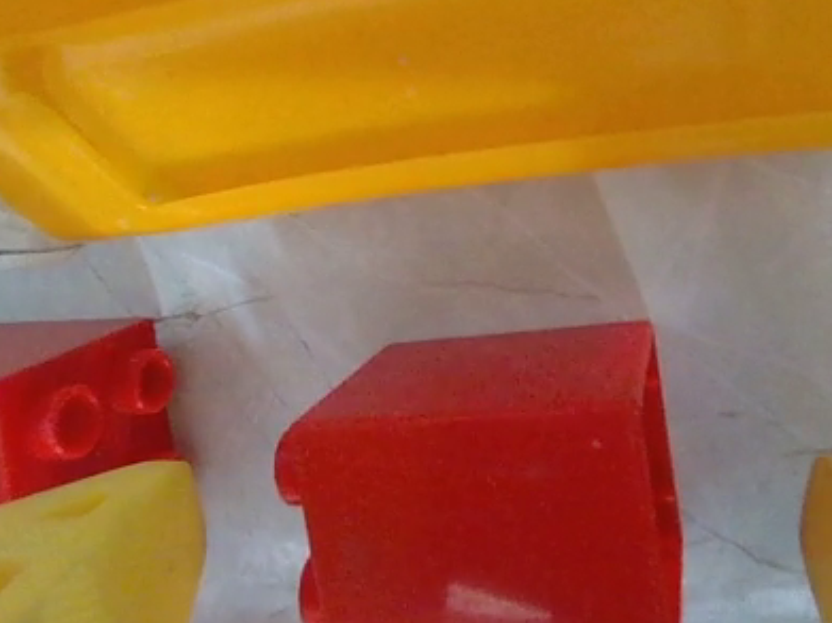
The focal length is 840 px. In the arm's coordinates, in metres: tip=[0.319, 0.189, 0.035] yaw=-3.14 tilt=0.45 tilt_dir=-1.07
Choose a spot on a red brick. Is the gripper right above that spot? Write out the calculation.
Red brick: at (486, 517)
Where the gripper would land: (499, 502)
Offset right in the picture ≈ 0.001 m
Offset up in the picture ≈ 0.002 m
Picture right, in the arm's axes = (cos(yaw), sin(yaw)) = (cos(-3.14), sin(-3.14)) = (-1.000, -0.002)
Picture up, in the arm's axes = (-sin(yaw), cos(yaw)) = (0.002, -1.000)
Move = offset right × picture right + offset up × picture up = 0.001 × (-1.000, -0.002) + 0.002 × (0.002, -1.000) = (-0.001, -0.002) m
New position = tip + move = (0.319, 0.189) + (-0.001, -0.002) = (0.318, 0.187) m
Length of the move = √((-0.001)² + (-0.002)²) = 0.002 m
Lined up (within 0.02 m)? 0.002 < 0.02, so yes
